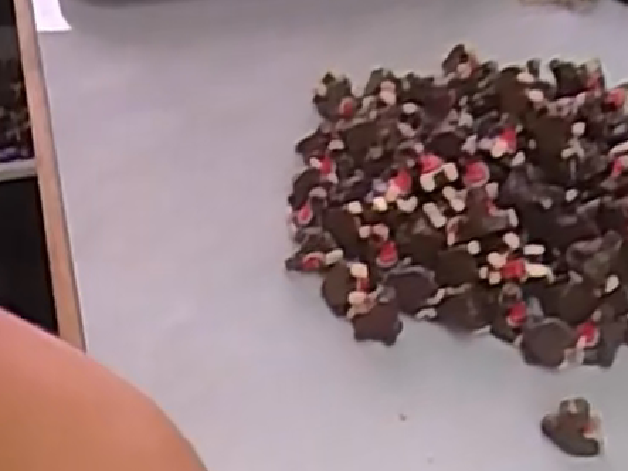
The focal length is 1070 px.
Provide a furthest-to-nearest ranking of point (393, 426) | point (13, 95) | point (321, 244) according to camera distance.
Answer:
point (13, 95) > point (321, 244) > point (393, 426)

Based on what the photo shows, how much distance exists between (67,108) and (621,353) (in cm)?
32.2

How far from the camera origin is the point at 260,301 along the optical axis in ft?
1.574

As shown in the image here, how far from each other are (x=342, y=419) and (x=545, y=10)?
0.342 meters

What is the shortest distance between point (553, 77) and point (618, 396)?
7.24 inches

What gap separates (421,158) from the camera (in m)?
0.498

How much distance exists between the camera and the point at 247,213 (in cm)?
51.7

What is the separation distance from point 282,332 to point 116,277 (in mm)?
88

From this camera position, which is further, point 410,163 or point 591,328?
point 410,163

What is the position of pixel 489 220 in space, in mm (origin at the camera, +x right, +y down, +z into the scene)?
(77, -6, 475)

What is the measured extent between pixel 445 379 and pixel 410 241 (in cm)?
6.8

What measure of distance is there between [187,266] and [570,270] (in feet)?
0.565

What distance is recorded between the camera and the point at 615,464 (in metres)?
0.426

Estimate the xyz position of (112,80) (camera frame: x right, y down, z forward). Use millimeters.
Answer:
(-113, -88, 599)

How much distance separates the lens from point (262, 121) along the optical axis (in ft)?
1.876

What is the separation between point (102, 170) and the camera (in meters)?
0.553

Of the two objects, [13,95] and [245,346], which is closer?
[245,346]

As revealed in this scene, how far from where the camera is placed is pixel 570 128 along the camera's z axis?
0.493m

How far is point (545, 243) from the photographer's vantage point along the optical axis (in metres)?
0.472

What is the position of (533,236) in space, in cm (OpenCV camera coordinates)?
(9.6, 0.0, 47.8)

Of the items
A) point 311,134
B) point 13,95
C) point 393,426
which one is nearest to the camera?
point 393,426

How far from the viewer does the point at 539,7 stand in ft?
2.184

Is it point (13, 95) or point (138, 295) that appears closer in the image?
point (138, 295)
